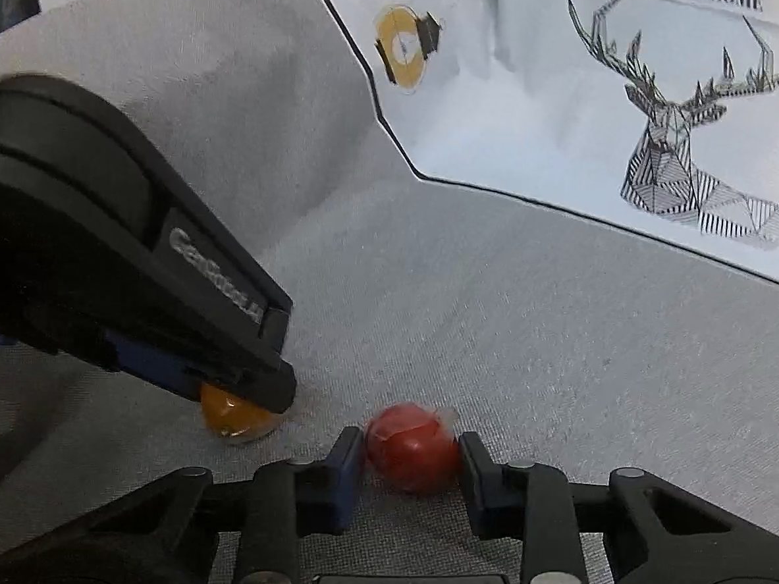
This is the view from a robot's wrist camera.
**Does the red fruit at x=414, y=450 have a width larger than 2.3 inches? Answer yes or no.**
No

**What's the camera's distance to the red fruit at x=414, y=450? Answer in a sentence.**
The red fruit at x=414, y=450 lies at roughly 5.2 inches from the camera.

